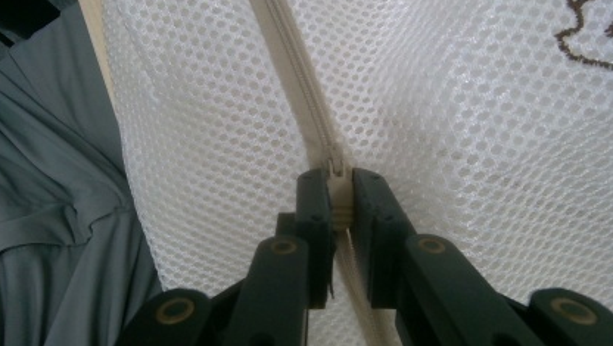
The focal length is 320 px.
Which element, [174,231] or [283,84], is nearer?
[283,84]

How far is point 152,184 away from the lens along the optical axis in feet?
0.42

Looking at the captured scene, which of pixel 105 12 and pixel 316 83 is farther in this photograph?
pixel 105 12

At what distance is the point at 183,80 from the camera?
0.12 meters

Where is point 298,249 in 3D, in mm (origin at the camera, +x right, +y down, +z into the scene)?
(-2, 15, 65)

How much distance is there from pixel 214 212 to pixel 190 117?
38 mm

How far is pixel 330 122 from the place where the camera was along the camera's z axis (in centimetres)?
9.6

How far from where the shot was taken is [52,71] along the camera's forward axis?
236mm

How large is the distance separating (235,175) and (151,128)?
3.9cm

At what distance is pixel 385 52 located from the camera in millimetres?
127

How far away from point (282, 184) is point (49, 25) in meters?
0.27

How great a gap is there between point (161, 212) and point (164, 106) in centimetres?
4.3

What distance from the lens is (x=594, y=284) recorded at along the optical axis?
0.413 ft

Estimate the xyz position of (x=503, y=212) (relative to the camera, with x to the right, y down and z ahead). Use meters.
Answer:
(0.073, 0.015, 0.118)

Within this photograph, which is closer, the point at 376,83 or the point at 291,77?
the point at 291,77

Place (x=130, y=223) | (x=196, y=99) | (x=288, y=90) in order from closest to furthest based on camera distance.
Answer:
1. (x=288, y=90)
2. (x=196, y=99)
3. (x=130, y=223)

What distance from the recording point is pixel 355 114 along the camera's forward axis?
0.13m

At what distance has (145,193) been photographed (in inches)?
5.12

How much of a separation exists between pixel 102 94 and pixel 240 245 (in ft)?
0.63

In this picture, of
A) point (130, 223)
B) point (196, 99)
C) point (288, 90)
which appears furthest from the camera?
point (130, 223)

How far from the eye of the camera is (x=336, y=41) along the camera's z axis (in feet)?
0.42

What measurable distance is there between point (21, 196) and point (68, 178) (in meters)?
0.03

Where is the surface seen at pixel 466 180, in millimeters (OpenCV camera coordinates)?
(57, 3, 115)
